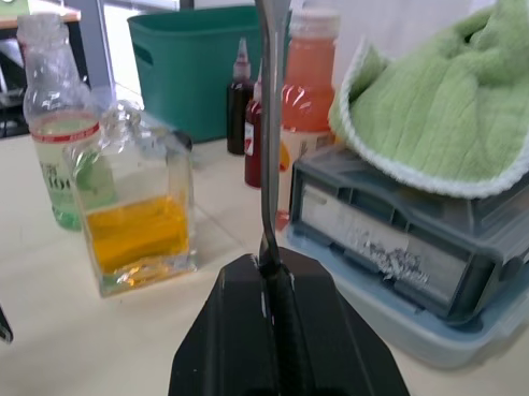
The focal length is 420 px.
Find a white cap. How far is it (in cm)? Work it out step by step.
Pixel: (311, 23)
Edges: (314, 8), (314, 38)
Size in the image = 38 − 8 = 30 px
Actual size ≈ 2.3 cm
Distance = focal length × actual size ÷ size in the image = 420 × 2.3 ÷ 30 = 32.2 cm
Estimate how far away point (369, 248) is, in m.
0.312
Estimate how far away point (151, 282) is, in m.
0.357
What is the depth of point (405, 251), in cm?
28.9
